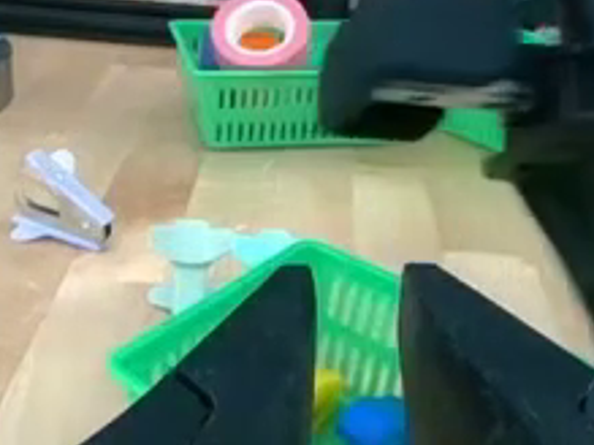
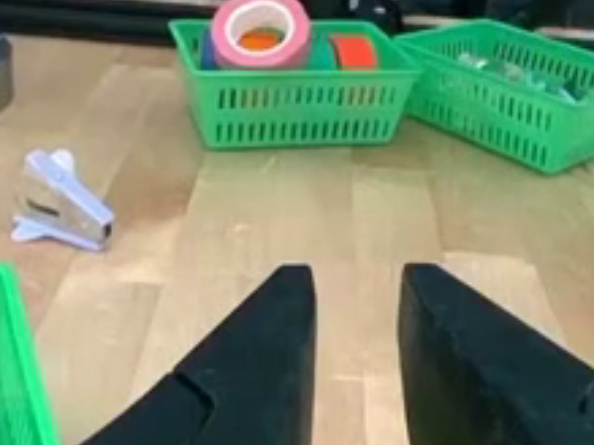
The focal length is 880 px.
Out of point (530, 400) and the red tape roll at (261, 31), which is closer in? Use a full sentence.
Depth-wise, of point (530, 400) and the red tape roll at (261, 31), the nearer is point (530, 400).
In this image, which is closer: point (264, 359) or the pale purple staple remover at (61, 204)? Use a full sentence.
Looking at point (264, 359) and the pale purple staple remover at (61, 204), the camera sits closer to point (264, 359).
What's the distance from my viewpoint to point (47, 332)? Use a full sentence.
Point (47, 332) lies at roughly 0.391 meters from the camera.
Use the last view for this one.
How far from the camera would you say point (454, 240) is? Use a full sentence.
The camera's distance to point (454, 240) comes out to 0.498 meters.
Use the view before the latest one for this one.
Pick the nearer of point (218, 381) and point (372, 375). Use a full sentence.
Between point (218, 381) and point (372, 375), the lens is nearest to point (218, 381).
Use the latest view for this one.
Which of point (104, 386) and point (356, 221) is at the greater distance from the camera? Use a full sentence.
Of the pair point (104, 386) and point (356, 221), the one farther out is point (356, 221).
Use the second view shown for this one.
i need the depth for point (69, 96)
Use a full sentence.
Looking through the camera, point (69, 96) is about 0.638 meters away.
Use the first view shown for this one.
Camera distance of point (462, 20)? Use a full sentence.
The depth of point (462, 20) is 0.217 meters.
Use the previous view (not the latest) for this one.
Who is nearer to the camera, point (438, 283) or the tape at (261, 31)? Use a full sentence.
Between point (438, 283) and the tape at (261, 31), the one closer to the camera is point (438, 283).
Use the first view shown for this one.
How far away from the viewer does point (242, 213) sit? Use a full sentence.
From where the picture was taken, point (242, 213) is about 0.505 meters away.
